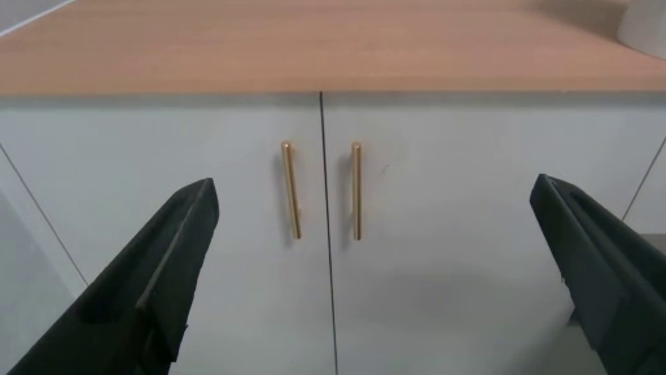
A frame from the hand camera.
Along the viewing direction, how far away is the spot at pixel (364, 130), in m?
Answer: About 0.481 meters from the camera.
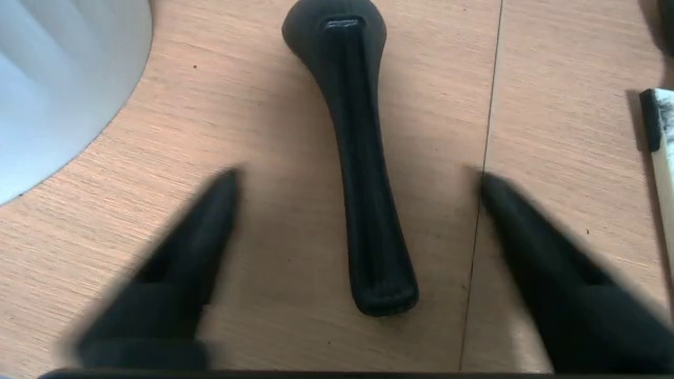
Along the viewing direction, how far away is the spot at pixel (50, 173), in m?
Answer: About 0.140 meters from the camera.
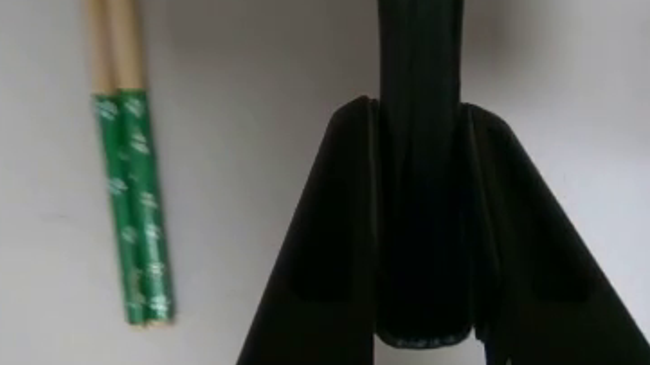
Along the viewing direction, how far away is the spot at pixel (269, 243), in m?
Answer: About 0.186 meters from the camera.
